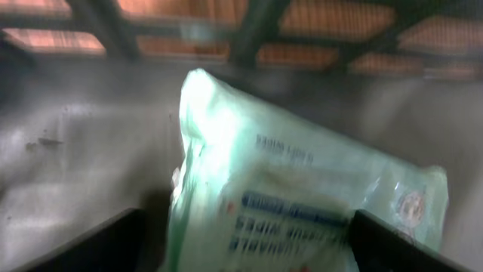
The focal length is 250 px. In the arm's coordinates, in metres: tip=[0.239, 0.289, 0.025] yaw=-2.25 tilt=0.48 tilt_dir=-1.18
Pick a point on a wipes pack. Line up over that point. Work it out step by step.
Wipes pack: pixel (279, 177)
Going straight down, the gripper lands at: (240, 223)
Error right in the picture: about 0.009 m
Error up in the picture: about 0.020 m
Picture right, in the arm's axes = (cos(yaw), sin(yaw)) = (cos(-2.25), sin(-2.25)) = (-0.628, -0.778)
Picture up, in the arm's axes = (-sin(yaw), cos(yaw)) = (0.778, -0.628)
Move = error right * picture right + error up * picture up = 0.009 * (-0.628, -0.778) + 0.020 * (0.778, -0.628) = (0.010, -0.020) m
Target = tip + move = (0.239, 0.289) + (0.010, -0.020) = (0.249, 0.269) m
Distance to move = sqrt(0.010^2 + (-0.020)^2) = 0.022 m
Lined up already (within 0.02 m)? 0.022 >= 0.02, so no
